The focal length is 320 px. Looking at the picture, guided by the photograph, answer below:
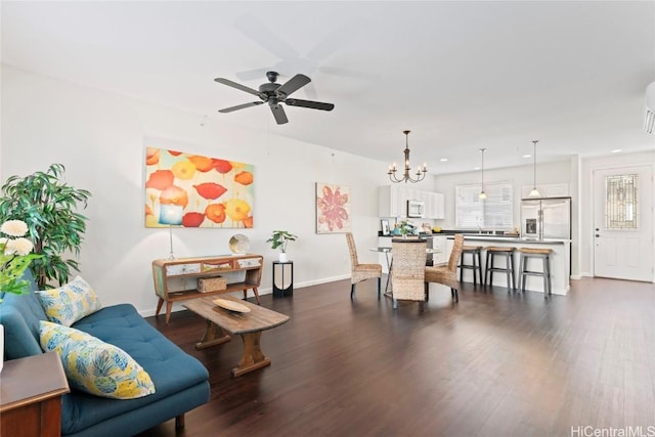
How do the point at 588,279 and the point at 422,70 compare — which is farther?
the point at 588,279

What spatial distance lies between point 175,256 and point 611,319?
5626mm

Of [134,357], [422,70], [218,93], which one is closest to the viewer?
[134,357]

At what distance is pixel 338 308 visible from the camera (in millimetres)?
4473

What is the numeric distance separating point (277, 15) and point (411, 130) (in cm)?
329

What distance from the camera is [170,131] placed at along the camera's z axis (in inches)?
169

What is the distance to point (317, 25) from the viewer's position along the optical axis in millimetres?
2445

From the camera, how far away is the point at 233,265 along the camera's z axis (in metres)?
4.43

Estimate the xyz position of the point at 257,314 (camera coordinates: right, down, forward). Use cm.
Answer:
(-60, 83, 273)

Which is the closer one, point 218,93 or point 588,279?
point 218,93

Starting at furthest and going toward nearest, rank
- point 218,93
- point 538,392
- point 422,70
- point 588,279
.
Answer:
point 588,279
point 218,93
point 422,70
point 538,392

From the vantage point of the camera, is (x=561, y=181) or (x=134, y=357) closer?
(x=134, y=357)

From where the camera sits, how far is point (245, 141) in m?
5.12

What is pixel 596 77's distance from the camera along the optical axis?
3244mm

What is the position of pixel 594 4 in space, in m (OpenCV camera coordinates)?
(1.82, -1.46, 2.17)

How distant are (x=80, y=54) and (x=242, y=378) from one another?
10.6 feet

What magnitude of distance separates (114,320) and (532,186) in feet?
29.3

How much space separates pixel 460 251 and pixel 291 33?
12.6 ft

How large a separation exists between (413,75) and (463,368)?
9.13 ft

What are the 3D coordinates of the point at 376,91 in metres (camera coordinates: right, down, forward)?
(0.56, -1.46, 3.66)

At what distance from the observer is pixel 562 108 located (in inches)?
163

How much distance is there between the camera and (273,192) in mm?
5480

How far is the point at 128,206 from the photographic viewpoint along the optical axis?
3934 millimetres
